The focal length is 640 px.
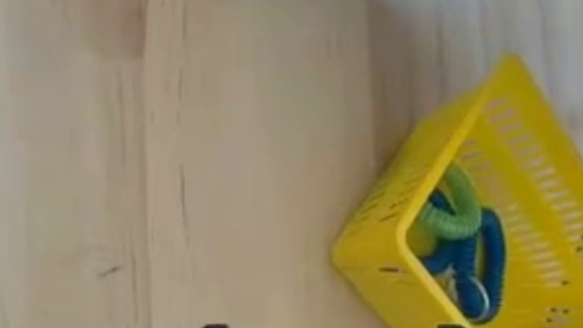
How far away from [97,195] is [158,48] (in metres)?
0.061

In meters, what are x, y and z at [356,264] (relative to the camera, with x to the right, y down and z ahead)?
(0.025, 0.039, 0.247)

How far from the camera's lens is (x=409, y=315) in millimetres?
245

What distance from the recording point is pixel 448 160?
23.4 cm

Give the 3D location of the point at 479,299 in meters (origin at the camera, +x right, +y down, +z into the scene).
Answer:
(0.085, 0.061, 0.283)

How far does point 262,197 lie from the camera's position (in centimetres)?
25.3

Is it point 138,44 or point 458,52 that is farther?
point 458,52

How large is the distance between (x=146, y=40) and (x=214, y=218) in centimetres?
6.9

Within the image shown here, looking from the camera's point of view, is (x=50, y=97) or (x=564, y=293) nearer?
(x=50, y=97)

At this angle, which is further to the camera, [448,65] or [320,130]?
[448,65]

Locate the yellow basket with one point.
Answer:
[523,256]

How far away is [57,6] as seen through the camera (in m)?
0.220

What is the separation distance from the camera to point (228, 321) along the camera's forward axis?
23.2 centimetres

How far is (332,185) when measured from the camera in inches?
10.84

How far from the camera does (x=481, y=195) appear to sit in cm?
31.5

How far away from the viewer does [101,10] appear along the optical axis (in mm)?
229

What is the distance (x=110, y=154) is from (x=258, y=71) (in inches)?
2.90
